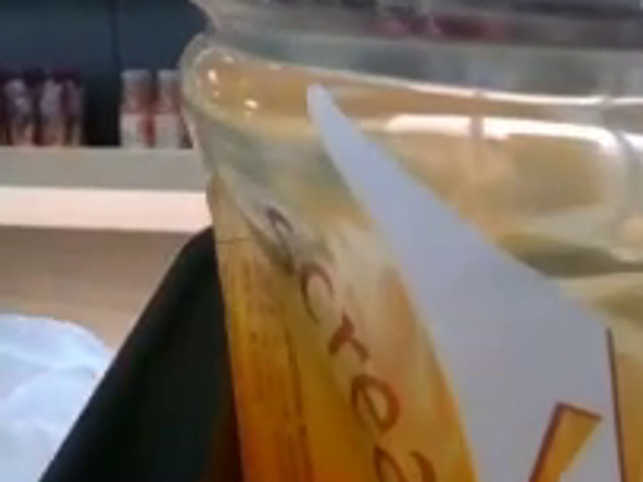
The actual distance between the spot at pixel [61, 65] and the spot at pixel [140, 191] is close to 160.5 cm.
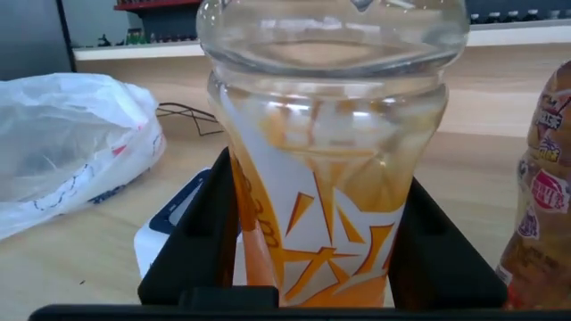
The actual distance between the spot at pixel [31, 176] and the spot at pixel [90, 239] is close to 24.9 cm.
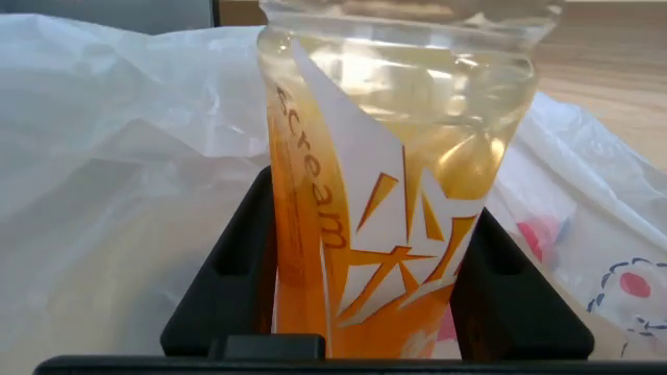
The actual distance between the spot at pixel [627, 130] and the spot at pixel [625, 103] is close to 2.6 cm.
